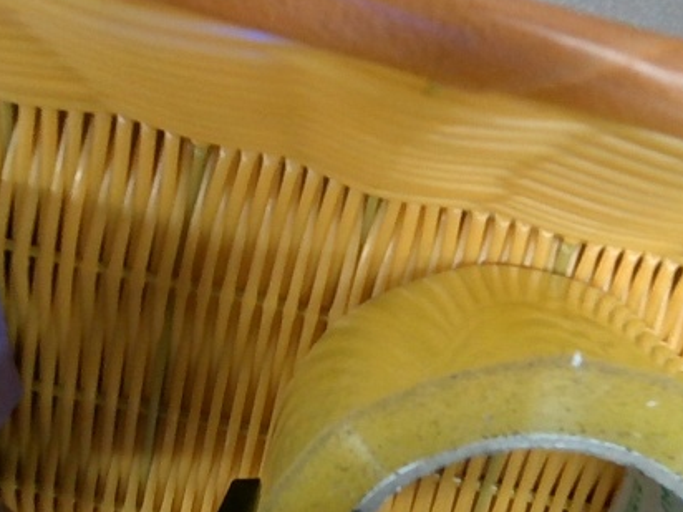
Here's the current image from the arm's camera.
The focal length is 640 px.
(1) Where along the depth axis is the grey-white inner core at 534,494, counting from the camera?
Solution: 0.174m
(2) Is the spot at pixel 529,186 at a shallower depth than the orange-rimmed yellow woven basket at 304,28? (Y/N)
Solution: N
(3) The spot at pixel 342,483 — depth?
Solution: 0.108m
(4) what is distance of the spot at pixel 146,194 to the camera
Solution: 0.148m
(5) How far from the camera would you say the spot at pixel 514,237 is?
Solution: 0.153m
(6) How far do you reckon the spot at pixel 146,194 is from the grey-white inner core at 534,494?
Solution: 0.129m
